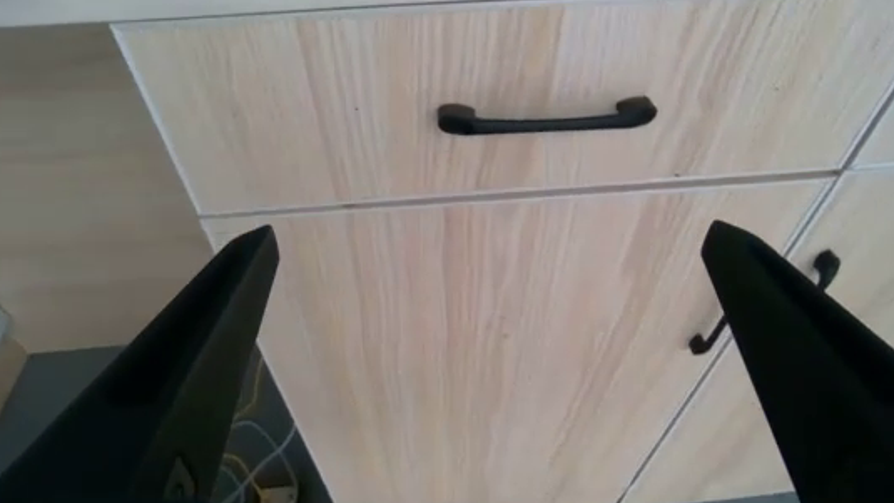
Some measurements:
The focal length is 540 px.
The drawers length? Report lengths in millimetres. Reply in plain English.
=> It's 464 mm long.
Camera-to-drawers range? Report lengths in millimetres. Reply in plain English.
=> Around 331 mm.
